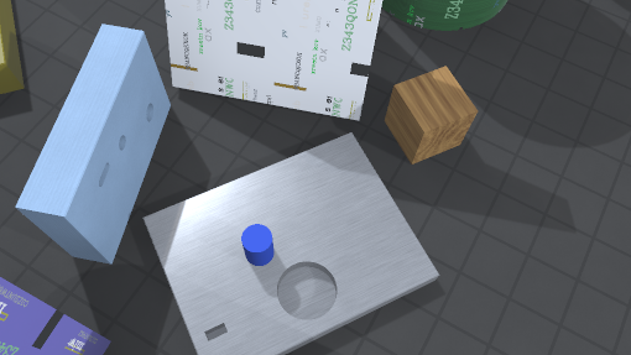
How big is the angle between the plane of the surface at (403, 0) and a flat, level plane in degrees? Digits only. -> 85
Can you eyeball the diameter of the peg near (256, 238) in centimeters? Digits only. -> 1.4
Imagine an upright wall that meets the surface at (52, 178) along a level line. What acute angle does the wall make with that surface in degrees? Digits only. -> 90
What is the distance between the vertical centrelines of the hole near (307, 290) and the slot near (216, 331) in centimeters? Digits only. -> 4.7
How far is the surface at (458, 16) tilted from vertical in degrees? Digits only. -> 5
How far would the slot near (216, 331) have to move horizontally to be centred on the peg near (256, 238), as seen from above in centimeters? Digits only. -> 4.4
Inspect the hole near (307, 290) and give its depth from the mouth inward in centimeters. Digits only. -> 0.8
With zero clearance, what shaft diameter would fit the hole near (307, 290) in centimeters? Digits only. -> 2.9
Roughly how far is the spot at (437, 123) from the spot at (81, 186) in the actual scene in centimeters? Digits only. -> 17.2
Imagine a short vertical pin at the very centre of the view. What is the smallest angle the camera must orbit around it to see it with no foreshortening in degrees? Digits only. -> 61
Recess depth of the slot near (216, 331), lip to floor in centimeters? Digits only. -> 0.7
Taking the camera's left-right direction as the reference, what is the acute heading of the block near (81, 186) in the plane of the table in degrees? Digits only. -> 79
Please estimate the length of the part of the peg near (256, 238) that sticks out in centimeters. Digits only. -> 1.9
